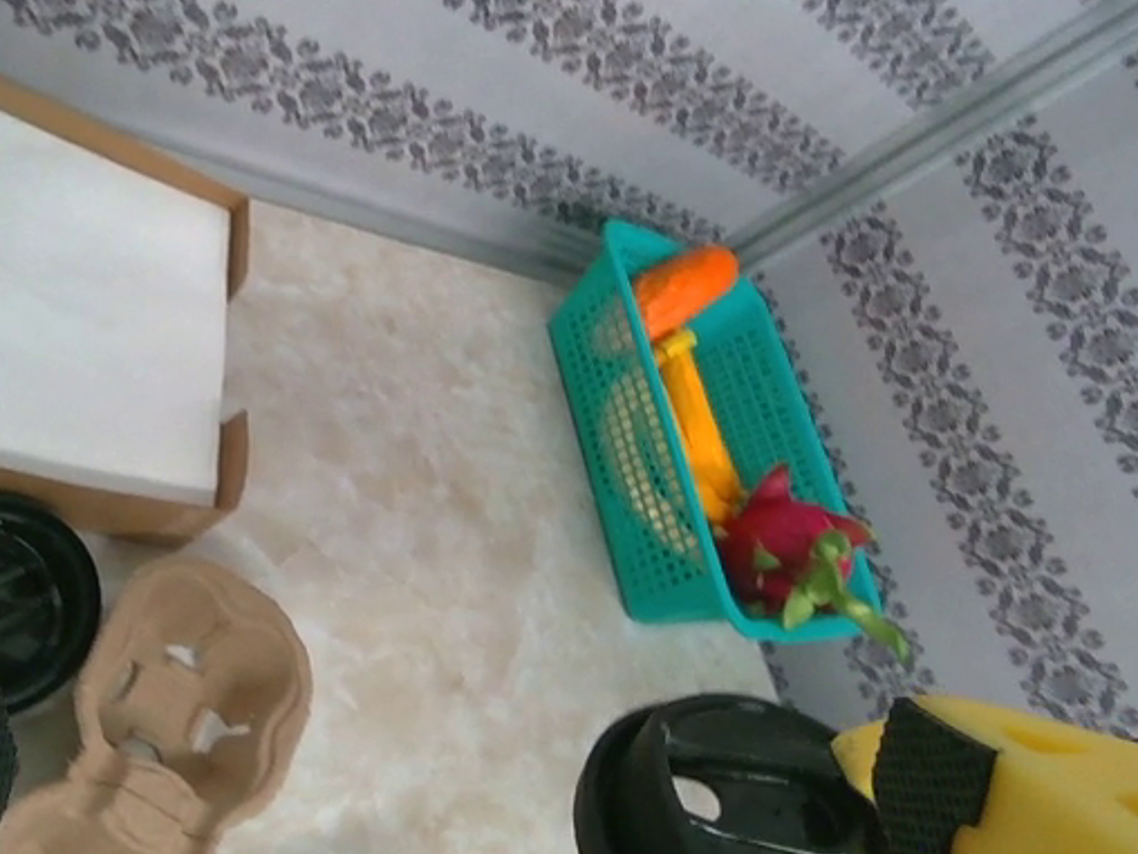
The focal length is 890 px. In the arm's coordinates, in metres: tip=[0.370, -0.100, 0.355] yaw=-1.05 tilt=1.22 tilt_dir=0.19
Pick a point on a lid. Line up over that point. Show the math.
Lid: pixel (1, 606)
Spot straight below the gripper: left of the picture
Gap right in the picture ~ 0.024 m
Gap up in the picture ~ 0.124 m
Picture right, in the arm's axes = (cos(yaw), sin(yaw)) = (cos(-1.05), sin(-1.05)) = (0.498, -0.867)
Picture up, in the arm's axes = (-sin(yaw), cos(yaw)) = (0.867, 0.498)
Move = gap right * picture right + gap up * picture up = 0.024 * (0.498, -0.867) + 0.124 * (0.867, 0.498) = (0.119, 0.041) m
Target = tip + move = (0.370, -0.100) + (0.119, 0.041) = (0.489, -0.059) m
Distance to move = sqrt(0.119**2 + 0.041**2) = 0.126 m
Lined up before the move (within 0.02 m)? 0.126 >= 0.02, so no
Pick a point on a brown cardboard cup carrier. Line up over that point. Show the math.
Brown cardboard cup carrier: pixel (196, 682)
Spot straight below the gripper: left of the picture
Gap right in the picture ~ 0.127 m
Gap up in the picture ~ 0.122 m
Picture right, in the arm's axes = (cos(yaw), sin(yaw)) = (cos(-1.05), sin(-1.05)) = (0.498, -0.867)
Picture up, in the arm's axes = (-sin(yaw), cos(yaw)) = (0.867, 0.498)
Move = gap right * picture right + gap up * picture up = 0.127 * (0.498, -0.867) + 0.122 * (0.867, 0.498) = (0.169, -0.049) m
Target = tip + move = (0.370, -0.100) + (0.169, -0.049) = (0.539, -0.149) m
Distance to move = sqrt(0.169**2 + (-0.049)**2) = 0.176 m
Lined up before the move (within 0.02 m)? 0.176 >= 0.02, so no
